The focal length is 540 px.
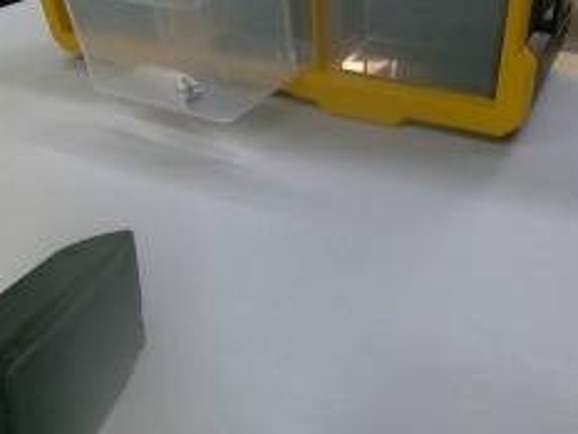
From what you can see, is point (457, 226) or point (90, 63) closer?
point (457, 226)

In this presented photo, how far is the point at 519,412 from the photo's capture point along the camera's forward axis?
0.17 meters

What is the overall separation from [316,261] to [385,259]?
0.102 feet

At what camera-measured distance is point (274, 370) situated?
197mm

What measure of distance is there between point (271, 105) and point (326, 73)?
4.6 centimetres

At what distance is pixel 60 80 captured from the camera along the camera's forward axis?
1.453 feet

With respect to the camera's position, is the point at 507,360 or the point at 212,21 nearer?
the point at 507,360

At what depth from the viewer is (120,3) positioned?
0.984 ft

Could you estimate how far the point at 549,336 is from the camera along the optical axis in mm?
195

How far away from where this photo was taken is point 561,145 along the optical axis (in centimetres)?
30.5

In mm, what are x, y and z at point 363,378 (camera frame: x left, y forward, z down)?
(-27, 190, 57)

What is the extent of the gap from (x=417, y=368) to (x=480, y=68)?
187 millimetres

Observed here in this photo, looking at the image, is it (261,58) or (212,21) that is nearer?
(212,21)

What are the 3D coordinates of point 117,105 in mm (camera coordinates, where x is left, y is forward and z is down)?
(121, 397, -80)

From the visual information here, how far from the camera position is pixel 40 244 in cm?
27.2

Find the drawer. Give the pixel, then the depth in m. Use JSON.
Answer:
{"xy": [177, 31], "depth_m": 0.287}

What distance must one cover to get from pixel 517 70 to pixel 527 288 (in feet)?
0.42

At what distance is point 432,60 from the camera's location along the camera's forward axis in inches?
12.32
